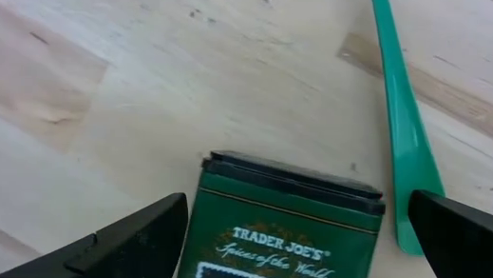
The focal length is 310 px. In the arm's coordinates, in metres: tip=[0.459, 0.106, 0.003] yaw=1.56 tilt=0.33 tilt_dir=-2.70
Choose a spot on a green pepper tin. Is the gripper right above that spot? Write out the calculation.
Green pepper tin: at (274, 248)
Where the gripper would land: (307, 209)
Offset right in the image ≈ -0.008 m
Offset up in the image ≈ -0.007 m
Image right, in the arm's axes = (cos(yaw), sin(yaw)) = (cos(1.56), sin(1.56)) = (0.011, 1.000)
Image up, in the arm's axes = (-sin(yaw), cos(yaw)) = (-1.000, 0.011)
Move = offset right × image right + offset up × image up = -0.008 × (0.011, 1.000) + (-0.007) × (-1.000, 0.011) = (0.007, -0.008) m
Target = tip + move = (0.459, 0.106) + (0.007, -0.008) = (0.466, 0.098) m
Length of the move = √(0.007² + (-0.008)²) = 0.011 m
Lined up (within 0.02 m)? 0.011 < 0.02, so yes
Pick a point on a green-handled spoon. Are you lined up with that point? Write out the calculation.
Green-handled spoon: at (404, 158)
Where the gripper would land: (307, 209)
Offset right in the image ≈ 0.035 m
Offset up in the image ≈ 0.018 m
Image right, in the arm's axes = (cos(yaw), sin(yaw)) = (cos(1.56), sin(1.56)) = (0.011, 1.000)
Image up, in the arm's axes = (-sin(yaw), cos(yaw)) = (-1.000, 0.011)
Move = offset right × image right + offset up × image up = 0.035 × (0.011, 1.000) + 0.018 × (-1.000, 0.011) = (-0.018, 0.035) m
Target = tip + move = (0.459, 0.106) + (-0.018, 0.035) = (0.441, 0.141) m
Length of the move = √((-0.018)² + 0.035²) = 0.039 m
Lined up (within 0.02 m)? 0.039 ≥ 0.02, so no
